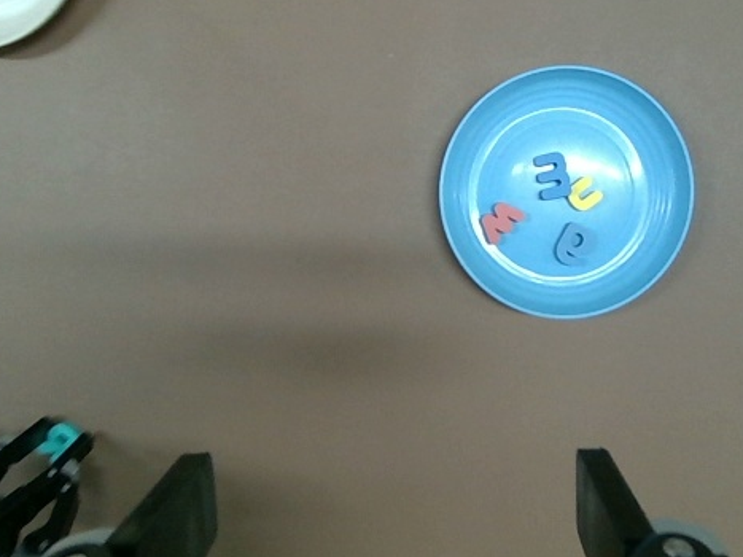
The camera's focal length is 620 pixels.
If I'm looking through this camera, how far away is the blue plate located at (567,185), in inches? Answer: 19.5 in.
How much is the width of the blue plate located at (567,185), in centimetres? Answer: 19.6 cm.
